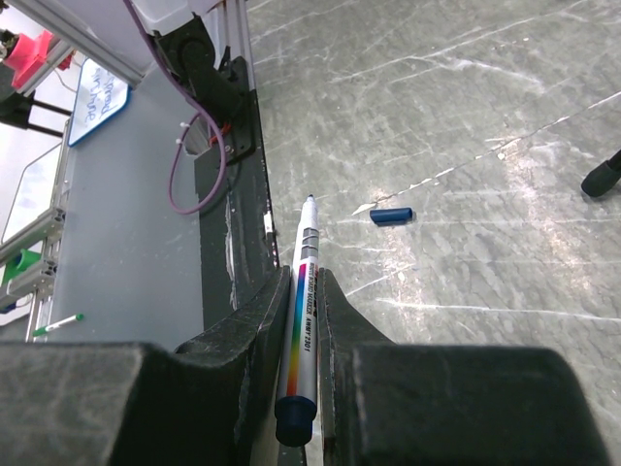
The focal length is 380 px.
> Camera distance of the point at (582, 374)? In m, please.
0.264 meters
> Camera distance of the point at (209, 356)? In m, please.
0.068 meters
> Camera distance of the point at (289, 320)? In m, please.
0.119 meters
